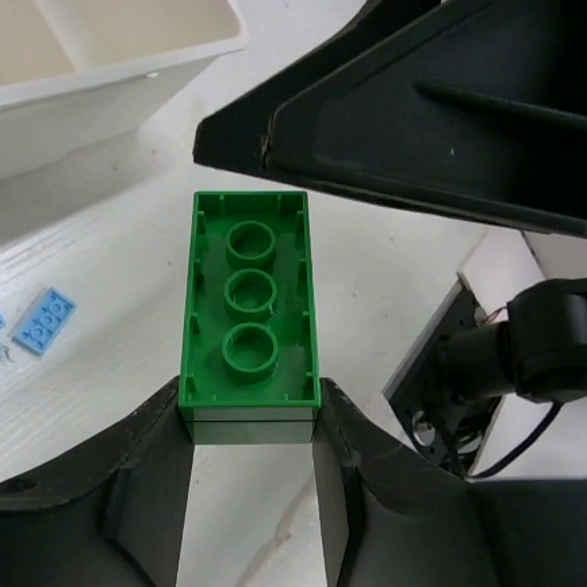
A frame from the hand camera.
**Question:** 1.5 centimetres of clearance, enough for the green brick located at (250, 359)? Return a boolean.
**Answer:** False

**Question:** Quick question, how long is the green brick located at (250, 359), in cm?
**Answer:** 6.9

**Question:** distance camera the green brick located at (250, 359)
Use cm.
**Answer:** 12.8

